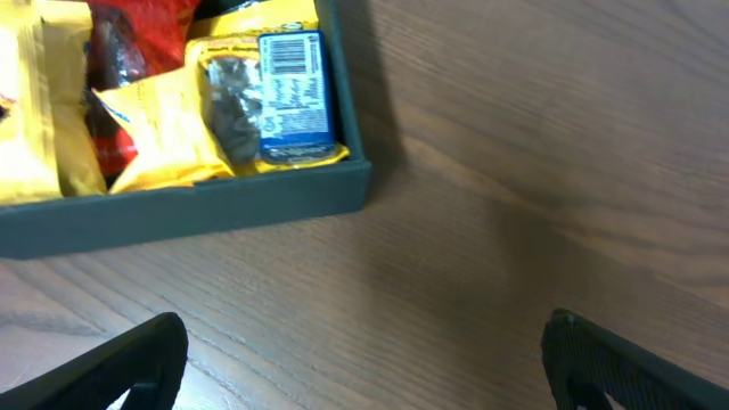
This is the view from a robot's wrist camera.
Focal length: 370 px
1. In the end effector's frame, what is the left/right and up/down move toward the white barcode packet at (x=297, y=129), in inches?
1.3 inches left / 1.0 inches up
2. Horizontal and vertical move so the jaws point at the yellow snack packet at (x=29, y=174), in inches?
6.0 inches left / 0.5 inches up
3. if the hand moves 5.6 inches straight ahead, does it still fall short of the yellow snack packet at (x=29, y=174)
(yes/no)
no
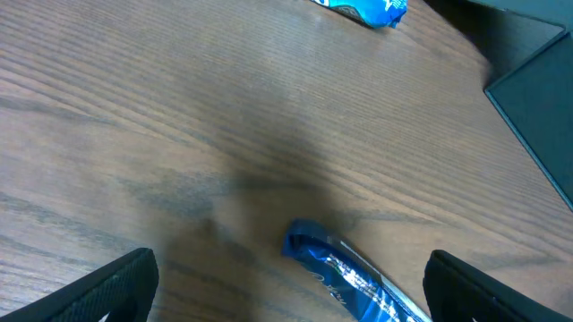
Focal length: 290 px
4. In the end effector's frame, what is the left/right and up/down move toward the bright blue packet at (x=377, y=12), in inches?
3.3 inches right / 3.1 inches up
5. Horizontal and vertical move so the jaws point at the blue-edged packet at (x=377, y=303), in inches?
2.1 inches right / 3.1 inches down
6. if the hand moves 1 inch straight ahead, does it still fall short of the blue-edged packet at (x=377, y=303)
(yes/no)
yes
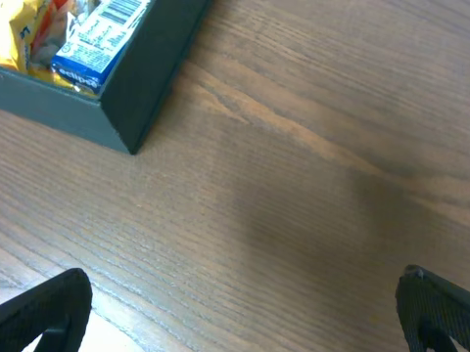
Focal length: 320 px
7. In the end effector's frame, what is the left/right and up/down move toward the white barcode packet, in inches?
3.7 inches left / 2.2 inches up
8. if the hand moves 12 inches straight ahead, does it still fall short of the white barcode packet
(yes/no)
no
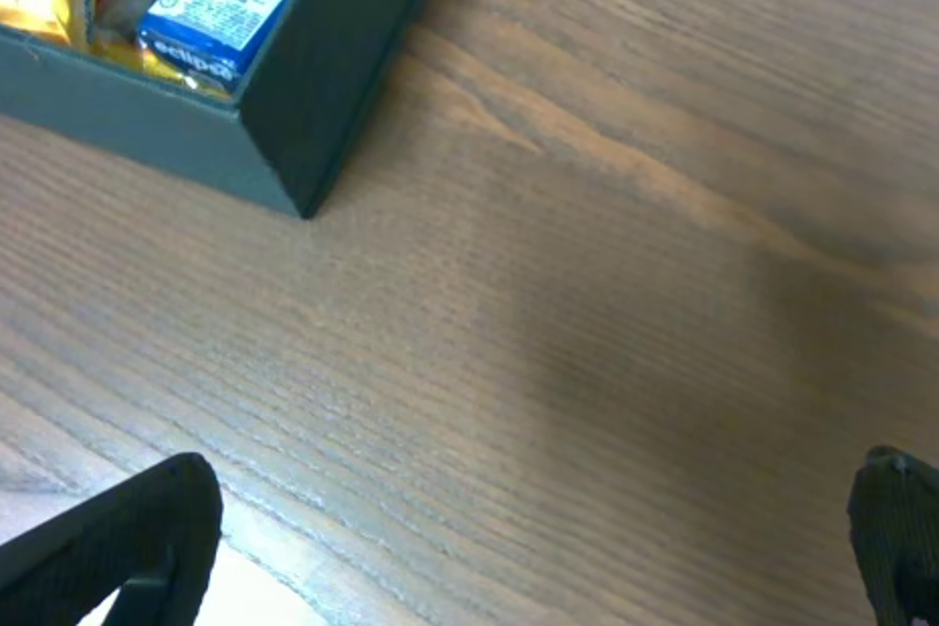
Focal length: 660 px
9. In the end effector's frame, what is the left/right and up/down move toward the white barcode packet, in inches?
3.7 inches left / 2.3 inches up
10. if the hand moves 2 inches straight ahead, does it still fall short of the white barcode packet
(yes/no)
yes
